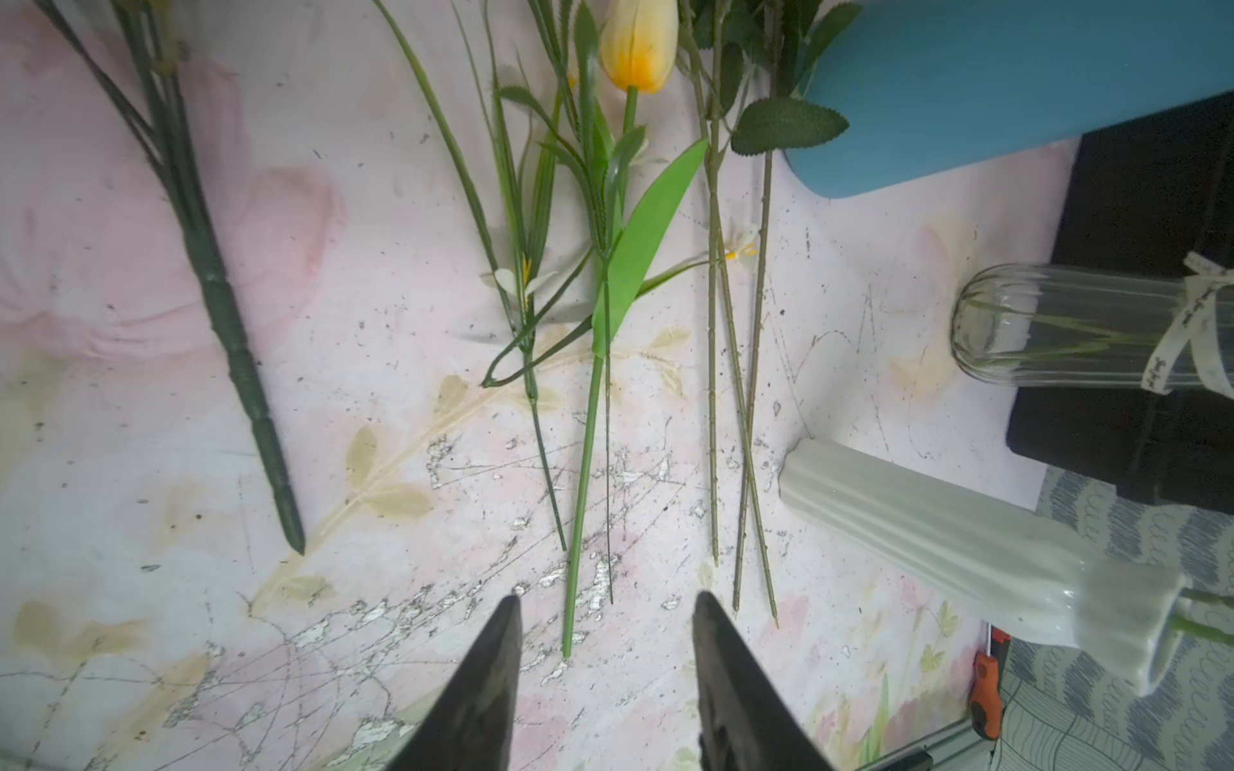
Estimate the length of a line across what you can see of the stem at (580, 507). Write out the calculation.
True span ≈ 17.1 cm
Edge pixels: (563, 658), (598, 356)
Span in the image = sqrt((598 - 563)^2 + (658 - 356)^2) = 304 px
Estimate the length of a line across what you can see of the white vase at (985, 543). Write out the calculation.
True span ≈ 5.4 cm
Edge pixels: (958, 603), (1005, 502)
Span in the image = sqrt((1005 - 958)^2 + (603 - 502)^2) = 111 px
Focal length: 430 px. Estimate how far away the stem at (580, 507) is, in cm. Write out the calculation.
Distance from the camera = focal length * true span / span in the image = 430 * 17.1 / 304 = 24.2 cm
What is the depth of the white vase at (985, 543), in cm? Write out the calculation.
Distance from the camera = focal length * true span / span in the image = 430 * 5.4 / 111 = 20.9 cm
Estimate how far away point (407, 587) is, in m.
0.212
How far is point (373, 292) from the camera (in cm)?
18.6
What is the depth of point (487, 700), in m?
0.069
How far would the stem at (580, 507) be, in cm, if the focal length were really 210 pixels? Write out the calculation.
Distance from the camera = focal length * true span / span in the image = 210 * 17.1 / 304 = 11.8 cm
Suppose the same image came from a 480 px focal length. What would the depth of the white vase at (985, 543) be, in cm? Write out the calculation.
Distance from the camera = focal length * true span / span in the image = 480 * 5.4 / 111 = 23.4 cm
